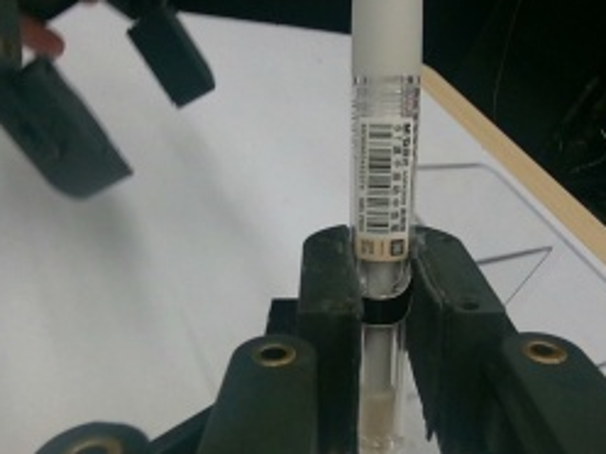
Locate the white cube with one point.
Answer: I can't spot any white cube.
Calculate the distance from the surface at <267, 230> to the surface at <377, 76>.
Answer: 0.215m
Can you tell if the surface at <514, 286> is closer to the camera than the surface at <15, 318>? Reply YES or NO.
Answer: NO
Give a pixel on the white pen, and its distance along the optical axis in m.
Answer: <387, 133>, 0.086m
